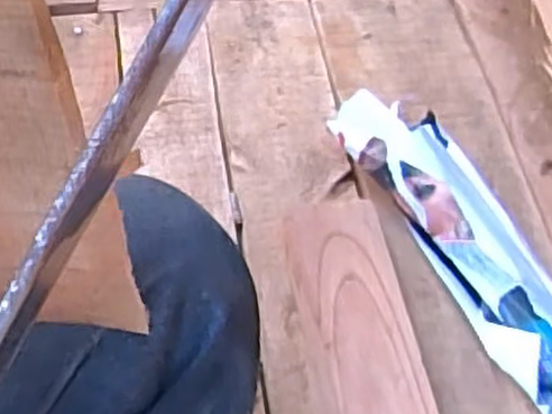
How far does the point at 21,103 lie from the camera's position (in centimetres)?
19.7

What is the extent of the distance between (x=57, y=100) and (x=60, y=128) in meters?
0.012

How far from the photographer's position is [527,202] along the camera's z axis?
63.1 cm

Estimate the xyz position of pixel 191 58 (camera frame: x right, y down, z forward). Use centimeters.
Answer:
(-6.8, -12.0, 64.2)

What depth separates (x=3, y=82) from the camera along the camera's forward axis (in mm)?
190

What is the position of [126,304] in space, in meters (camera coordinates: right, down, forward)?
(-0.053, 0.034, 0.285)

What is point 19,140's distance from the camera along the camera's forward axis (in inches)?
8.33

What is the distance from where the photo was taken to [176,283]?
0.310m

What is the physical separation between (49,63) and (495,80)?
54.8 centimetres

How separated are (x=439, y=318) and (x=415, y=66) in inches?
8.22

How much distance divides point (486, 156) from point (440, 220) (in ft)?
0.360

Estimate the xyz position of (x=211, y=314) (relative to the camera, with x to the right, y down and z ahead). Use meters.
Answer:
(-0.025, 0.041, 0.315)

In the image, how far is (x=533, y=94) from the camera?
2.211 ft

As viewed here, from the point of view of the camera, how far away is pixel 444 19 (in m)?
0.695

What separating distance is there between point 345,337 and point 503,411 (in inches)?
4.46

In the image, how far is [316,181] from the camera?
0.612 meters

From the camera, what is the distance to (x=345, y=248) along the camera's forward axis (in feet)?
1.839
